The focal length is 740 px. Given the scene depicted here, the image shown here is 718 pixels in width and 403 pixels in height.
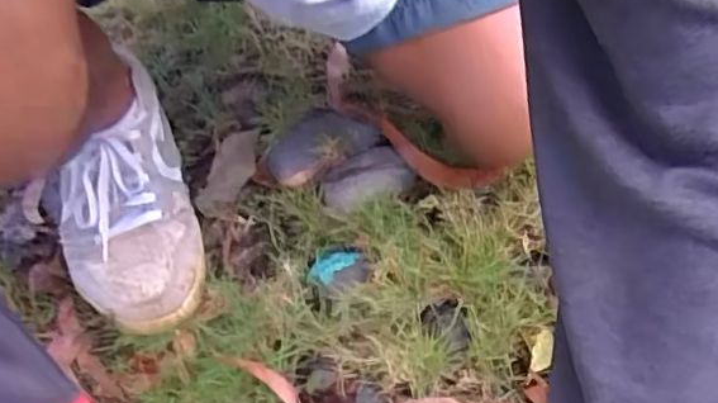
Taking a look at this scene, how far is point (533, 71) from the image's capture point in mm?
344

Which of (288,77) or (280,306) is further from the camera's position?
(288,77)

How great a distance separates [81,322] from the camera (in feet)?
1.918

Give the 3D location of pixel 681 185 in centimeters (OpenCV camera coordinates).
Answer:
(11.9, -0.6, 27.0)

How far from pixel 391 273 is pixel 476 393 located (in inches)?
4.11

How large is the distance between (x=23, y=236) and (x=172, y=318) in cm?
15.0

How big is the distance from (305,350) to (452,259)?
0.128 metres

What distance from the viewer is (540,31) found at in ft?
1.080

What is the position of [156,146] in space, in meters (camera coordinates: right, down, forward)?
(-0.160, -0.043, 0.599)

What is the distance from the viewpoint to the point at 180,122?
0.699m

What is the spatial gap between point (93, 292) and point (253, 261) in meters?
0.124

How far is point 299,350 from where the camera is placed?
548mm

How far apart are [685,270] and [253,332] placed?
356 millimetres

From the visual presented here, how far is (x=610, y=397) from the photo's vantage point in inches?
11.79

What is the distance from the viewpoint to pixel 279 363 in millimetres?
547

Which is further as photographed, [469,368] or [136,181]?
[136,181]

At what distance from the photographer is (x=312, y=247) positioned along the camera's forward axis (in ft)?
1.944

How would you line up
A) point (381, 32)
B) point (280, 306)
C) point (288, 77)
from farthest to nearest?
point (288, 77)
point (280, 306)
point (381, 32)

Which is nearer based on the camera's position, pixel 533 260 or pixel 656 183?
pixel 656 183

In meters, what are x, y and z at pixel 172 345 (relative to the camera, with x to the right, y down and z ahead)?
(-0.142, 0.110, 0.570)

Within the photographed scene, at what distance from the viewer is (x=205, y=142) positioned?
684mm

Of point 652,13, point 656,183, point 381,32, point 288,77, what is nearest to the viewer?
point 652,13

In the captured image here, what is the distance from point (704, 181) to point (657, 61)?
0.154ft
